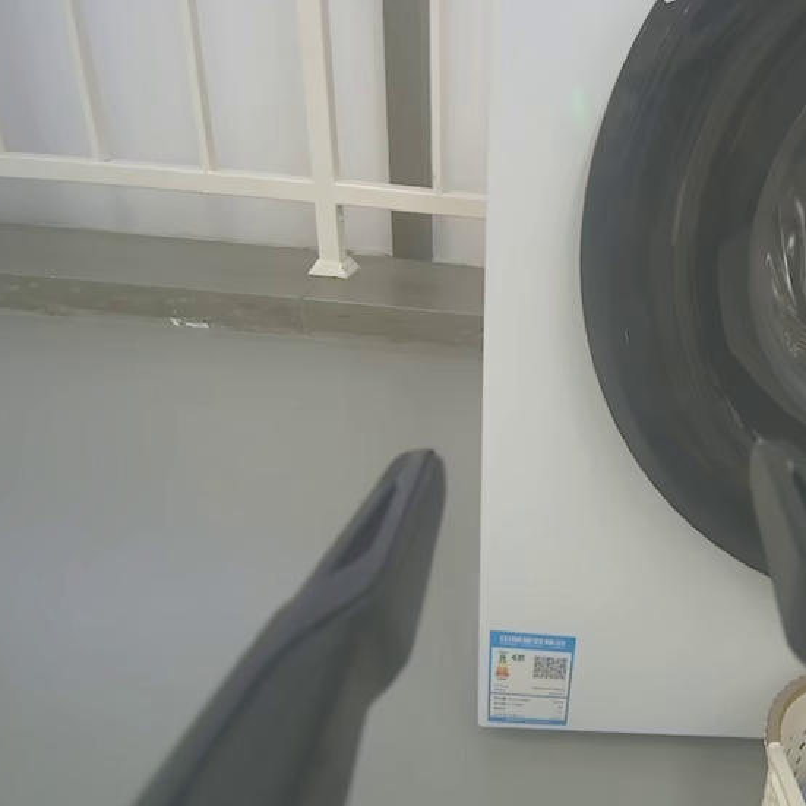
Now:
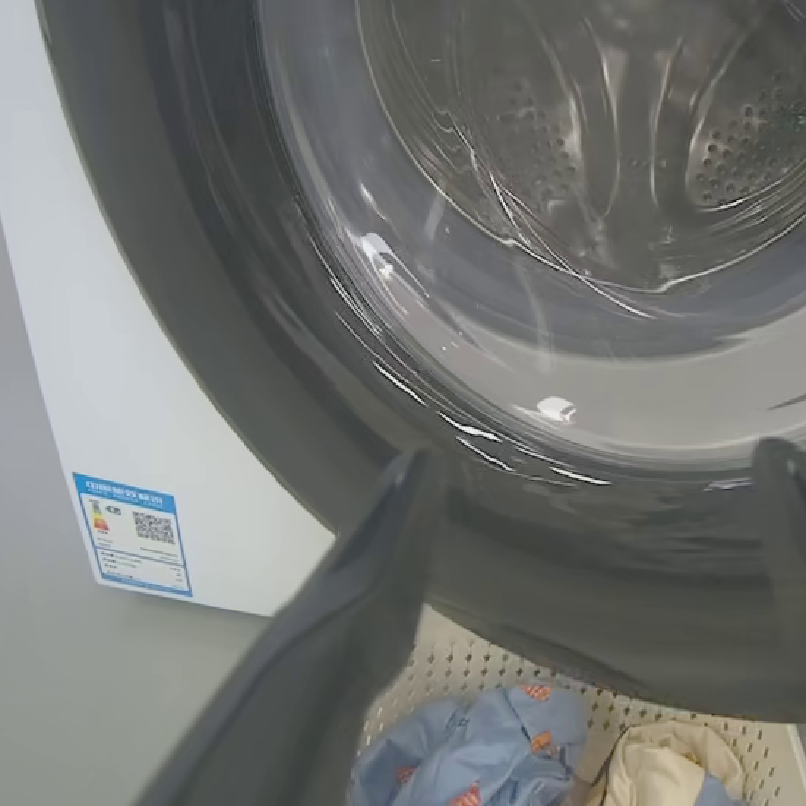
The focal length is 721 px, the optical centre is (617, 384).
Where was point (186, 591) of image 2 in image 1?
[561, 721]
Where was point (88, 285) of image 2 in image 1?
[546, 473]
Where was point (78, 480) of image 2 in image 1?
[493, 636]
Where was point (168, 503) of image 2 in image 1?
[569, 644]
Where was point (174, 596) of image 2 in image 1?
[548, 726]
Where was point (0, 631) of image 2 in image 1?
[411, 784]
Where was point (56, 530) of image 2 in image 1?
[410, 685]
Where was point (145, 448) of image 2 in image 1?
[561, 598]
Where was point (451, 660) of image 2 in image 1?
out of view
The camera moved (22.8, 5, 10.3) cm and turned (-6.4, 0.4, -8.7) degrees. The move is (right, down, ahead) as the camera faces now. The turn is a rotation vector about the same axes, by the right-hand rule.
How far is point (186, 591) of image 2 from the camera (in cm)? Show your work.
Same point in image 1: (561, 721)
Lens distortion: small
Without the rotation = (561, 721) rotated by (6.4, -0.4, 8.7) degrees = (516, 616)
Shift in x = 516 − 186 = 330 px
Pixels from centre = 516 − 617 = -101 px
Depth = (focal length × move right − pixels from centre × move ahead) / shift = (721 × 22.8 − (-101) × 10.3) / 330 = (16438.8 − (-1040.3)) / 330 = 17479.1 / 330 = 53.0 cm
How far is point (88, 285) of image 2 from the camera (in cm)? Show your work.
Same point in image 1: (546, 473)
Lens distortion: too large to triangulate
Estimated depth ≈ 37.7 cm
